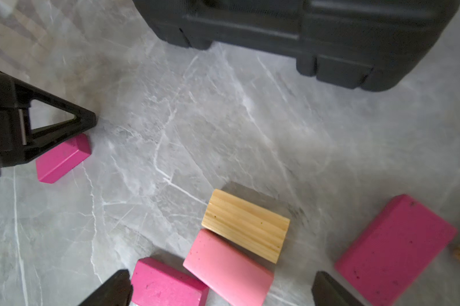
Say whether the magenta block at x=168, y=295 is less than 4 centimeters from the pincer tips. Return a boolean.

False

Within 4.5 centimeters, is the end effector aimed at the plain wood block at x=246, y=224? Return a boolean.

True

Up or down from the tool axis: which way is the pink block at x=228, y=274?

Down.

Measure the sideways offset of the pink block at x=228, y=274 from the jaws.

Right: 0.4 centimeters.

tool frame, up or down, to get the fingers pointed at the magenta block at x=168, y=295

Down.

